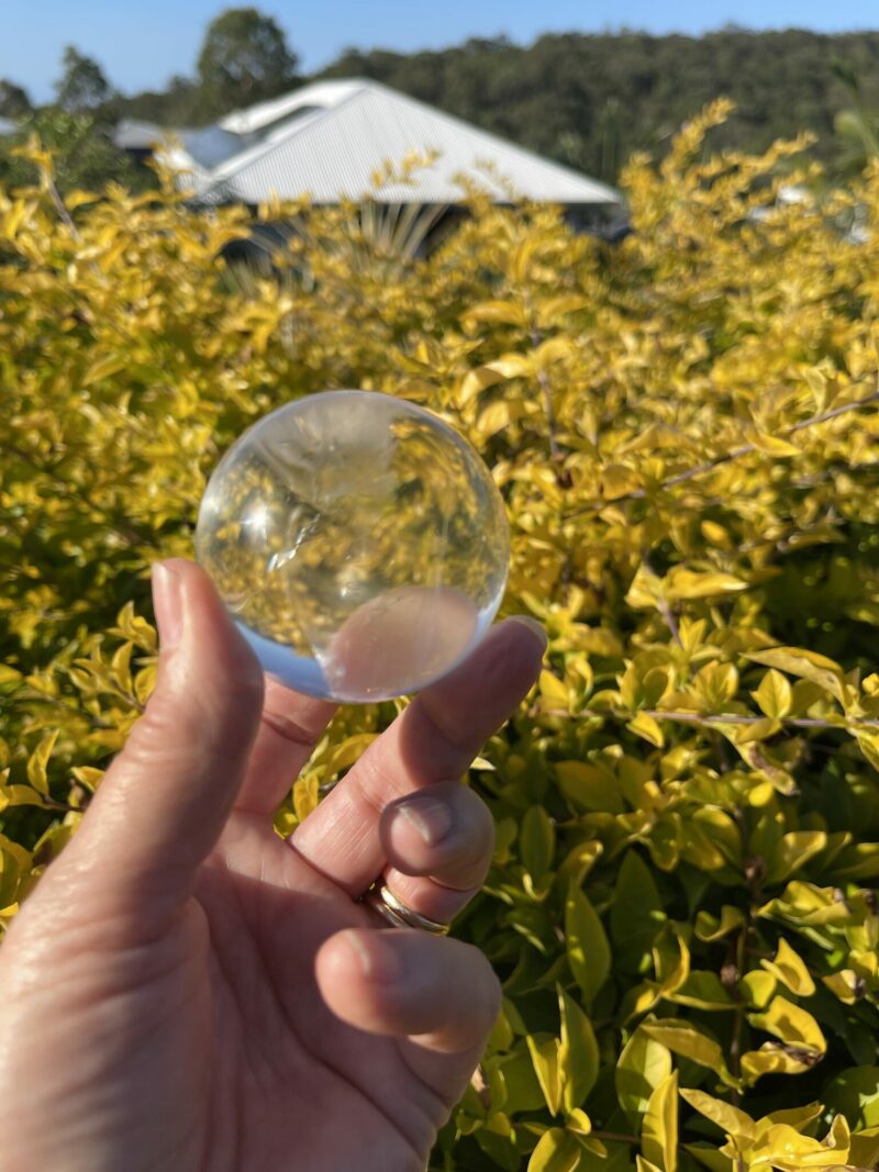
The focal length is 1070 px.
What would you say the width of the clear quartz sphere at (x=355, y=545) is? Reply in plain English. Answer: roughly 5.4cm
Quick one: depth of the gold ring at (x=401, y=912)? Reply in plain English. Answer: It's about 22.1cm away.
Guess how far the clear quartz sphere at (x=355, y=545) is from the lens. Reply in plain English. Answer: The clear quartz sphere at (x=355, y=545) sits about 18.5cm away.
